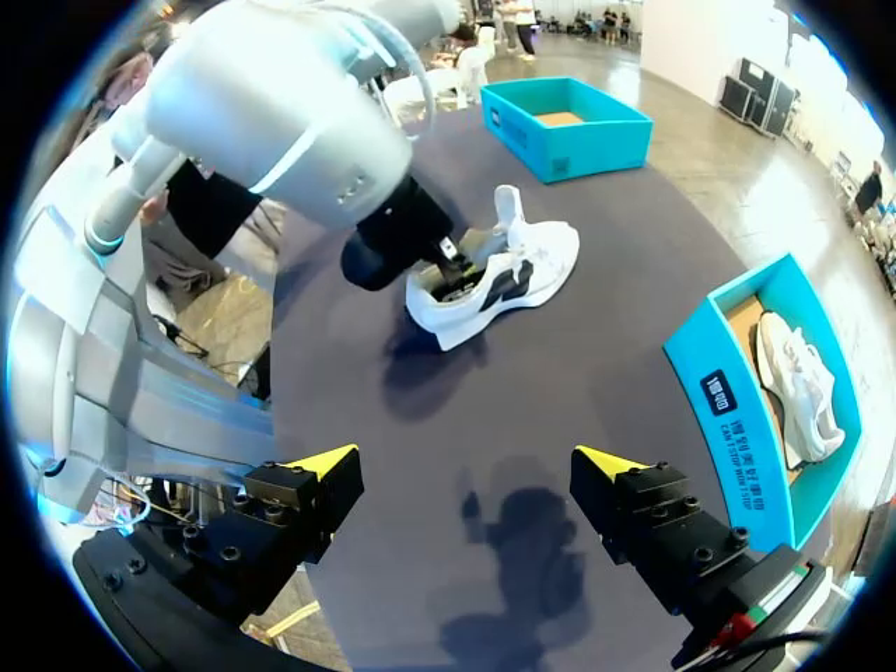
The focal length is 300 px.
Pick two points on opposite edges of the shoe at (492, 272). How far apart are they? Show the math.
Actual span ≈ 13.4 cm
Edge pixels: (461, 241), (525, 307)
Apparent span = √((525 − 461)² + (307 − 241)²) = 92 px
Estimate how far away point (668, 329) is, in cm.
38.4
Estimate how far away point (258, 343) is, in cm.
152.1
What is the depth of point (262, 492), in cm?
6.1
